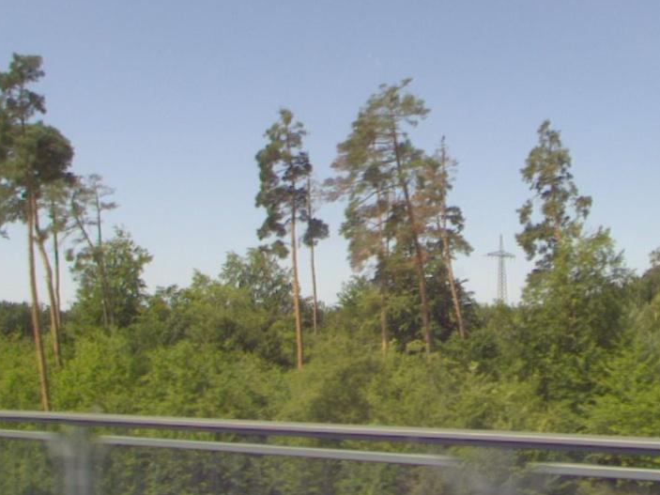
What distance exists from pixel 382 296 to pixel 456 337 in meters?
6.20

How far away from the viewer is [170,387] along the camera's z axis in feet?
152

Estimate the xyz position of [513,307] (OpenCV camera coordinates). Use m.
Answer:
(12.49, 3.88, 61.84)

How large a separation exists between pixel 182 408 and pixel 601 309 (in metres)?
28.8

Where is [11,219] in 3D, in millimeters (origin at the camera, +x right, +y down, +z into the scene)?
(-21222, -1703, 63775)

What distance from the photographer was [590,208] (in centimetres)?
6781

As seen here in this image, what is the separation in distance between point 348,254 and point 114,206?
29.3 meters

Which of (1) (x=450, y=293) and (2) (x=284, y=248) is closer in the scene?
(2) (x=284, y=248)

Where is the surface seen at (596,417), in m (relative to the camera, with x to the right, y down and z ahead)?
(14.19, 8.63, 47.57)

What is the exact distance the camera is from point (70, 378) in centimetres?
4991

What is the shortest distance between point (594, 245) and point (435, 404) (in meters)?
17.5

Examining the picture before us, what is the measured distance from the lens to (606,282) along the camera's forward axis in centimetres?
6023

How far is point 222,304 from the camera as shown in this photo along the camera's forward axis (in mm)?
80090

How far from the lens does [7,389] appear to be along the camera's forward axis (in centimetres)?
4858

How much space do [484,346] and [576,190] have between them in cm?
1325

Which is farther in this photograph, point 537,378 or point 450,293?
point 450,293

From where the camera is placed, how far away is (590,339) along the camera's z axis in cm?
5806

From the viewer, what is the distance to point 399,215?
56.0 meters

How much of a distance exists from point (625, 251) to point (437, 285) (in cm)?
2116

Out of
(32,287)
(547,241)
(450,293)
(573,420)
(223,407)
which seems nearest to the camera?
(223,407)

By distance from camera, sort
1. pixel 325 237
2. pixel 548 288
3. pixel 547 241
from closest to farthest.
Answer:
1. pixel 548 288
2. pixel 325 237
3. pixel 547 241

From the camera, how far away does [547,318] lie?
196ft

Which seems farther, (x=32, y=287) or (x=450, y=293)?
(x=450, y=293)
